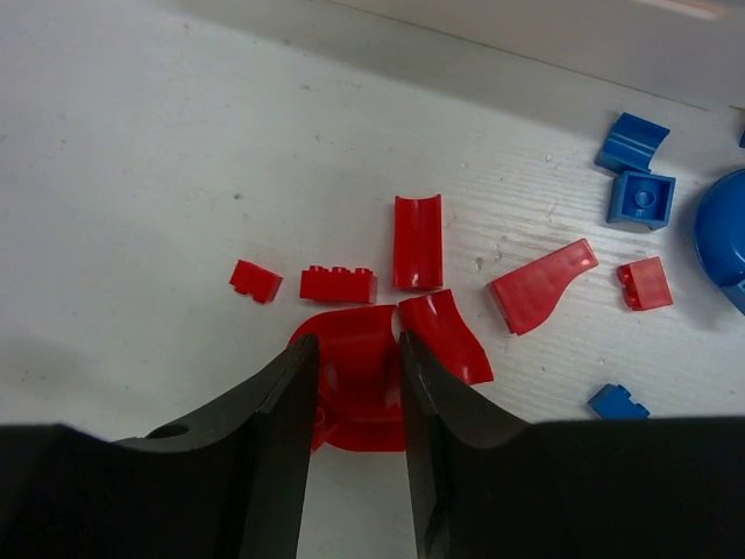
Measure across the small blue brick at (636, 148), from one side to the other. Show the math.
Physical size ≈ 1.5 cm
Opposite edges: (609, 135), (652, 157)
Apparent size = √((652 - 609)² + (157 - 135)²) = 48 px
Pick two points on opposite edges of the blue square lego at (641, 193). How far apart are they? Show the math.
Physical size ≈ 1.6 cm
Opposite edges: (637, 221), (645, 174)
Apparent size = √((645 - 637)² + (221 - 174)²) = 48 px
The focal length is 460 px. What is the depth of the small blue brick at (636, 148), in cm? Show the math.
Depth = focal length · physical size / apparent size = 460 · 1.5 / 48 = 14.4 cm
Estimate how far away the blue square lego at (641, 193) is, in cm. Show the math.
Depth = focal length · physical size / apparent size = 460 · 1.6 / 48 = 15.3 cm
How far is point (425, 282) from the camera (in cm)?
14.7
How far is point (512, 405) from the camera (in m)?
0.155
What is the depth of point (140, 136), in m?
0.183
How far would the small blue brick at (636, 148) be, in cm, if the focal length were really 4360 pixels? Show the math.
Depth = focal length · physical size / apparent size = 4360 · 1.5 / 48 = 136.2 cm
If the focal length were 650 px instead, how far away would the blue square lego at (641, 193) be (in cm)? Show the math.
Depth = focal length · physical size / apparent size = 650 · 1.6 / 48 = 21.7 cm
